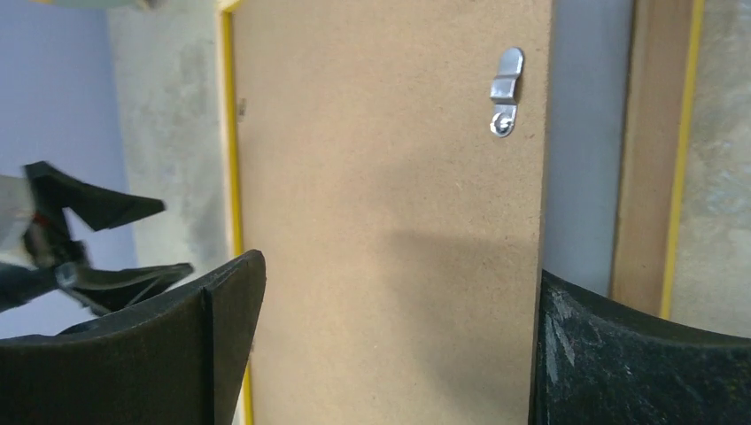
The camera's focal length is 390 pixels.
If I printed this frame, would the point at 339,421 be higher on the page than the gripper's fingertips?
no
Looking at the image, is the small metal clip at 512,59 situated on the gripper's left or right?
right
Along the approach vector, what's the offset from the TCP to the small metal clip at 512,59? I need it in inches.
1.3 in
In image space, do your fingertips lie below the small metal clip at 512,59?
yes
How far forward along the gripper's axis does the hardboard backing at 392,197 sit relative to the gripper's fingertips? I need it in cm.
3.4 cm
